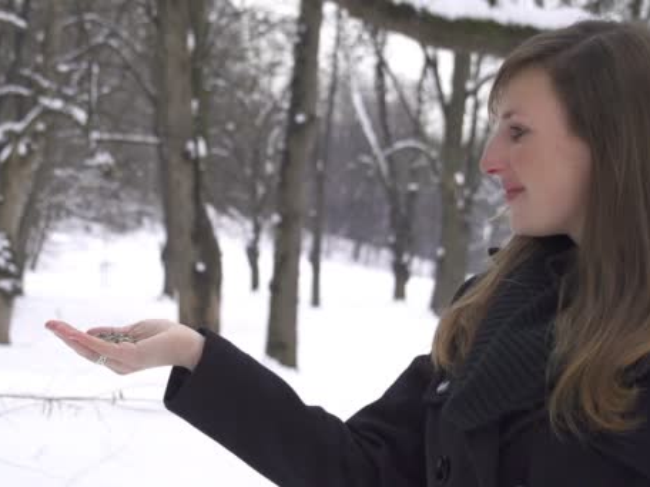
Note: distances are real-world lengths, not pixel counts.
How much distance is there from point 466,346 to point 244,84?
17.1m

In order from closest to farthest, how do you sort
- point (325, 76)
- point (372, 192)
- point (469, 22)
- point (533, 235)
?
point (533, 235)
point (469, 22)
point (325, 76)
point (372, 192)

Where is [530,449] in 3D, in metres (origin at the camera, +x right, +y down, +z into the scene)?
(0.36, 0.36, 1.43)

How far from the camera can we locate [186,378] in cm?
156

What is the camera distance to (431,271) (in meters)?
44.6

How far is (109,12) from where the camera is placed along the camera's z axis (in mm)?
14313

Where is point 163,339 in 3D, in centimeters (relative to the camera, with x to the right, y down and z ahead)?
(-31, 19, 154)

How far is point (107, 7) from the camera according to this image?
1386cm

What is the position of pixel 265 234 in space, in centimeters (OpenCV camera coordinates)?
(-231, -36, 3130)

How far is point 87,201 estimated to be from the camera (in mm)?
22163

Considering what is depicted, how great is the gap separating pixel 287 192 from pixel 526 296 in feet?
25.5

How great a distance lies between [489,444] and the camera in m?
1.45

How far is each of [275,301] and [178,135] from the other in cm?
225

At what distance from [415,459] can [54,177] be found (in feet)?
59.0

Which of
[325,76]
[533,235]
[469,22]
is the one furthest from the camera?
[325,76]

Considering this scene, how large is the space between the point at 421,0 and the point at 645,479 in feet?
14.3

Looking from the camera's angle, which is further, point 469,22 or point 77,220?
point 77,220

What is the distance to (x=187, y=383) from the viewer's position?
154 cm

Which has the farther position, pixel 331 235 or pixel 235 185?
pixel 331 235

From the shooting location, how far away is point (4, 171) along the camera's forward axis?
1060 cm

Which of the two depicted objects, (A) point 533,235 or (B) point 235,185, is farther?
(B) point 235,185

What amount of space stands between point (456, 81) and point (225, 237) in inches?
556

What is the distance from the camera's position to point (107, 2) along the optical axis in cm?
1462
